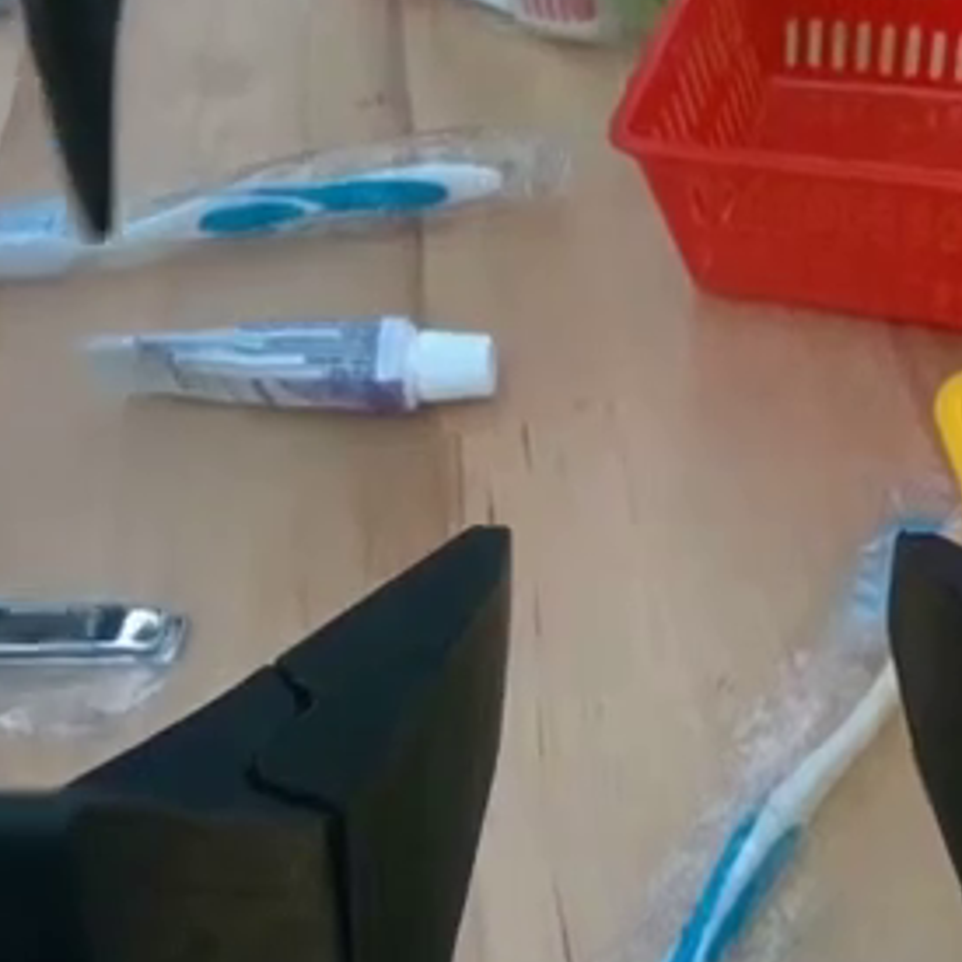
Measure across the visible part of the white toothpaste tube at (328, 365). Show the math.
Physical span ≈ 10.2 cm
Edges: (92, 365), (494, 365)
Span in pixels = 494 − 92 = 402 px
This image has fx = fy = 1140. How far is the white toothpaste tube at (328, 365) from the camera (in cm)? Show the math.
Depth = focal length × physical span / span in pixels = 1140 × 10.2 / 402 = 28.9 cm
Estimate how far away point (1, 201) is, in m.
0.35
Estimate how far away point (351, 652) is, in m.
0.08
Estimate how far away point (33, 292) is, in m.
0.33
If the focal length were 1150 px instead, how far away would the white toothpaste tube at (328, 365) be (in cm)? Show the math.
Depth = focal length × physical span / span in pixels = 1150 × 10.2 / 402 = 29.2 cm
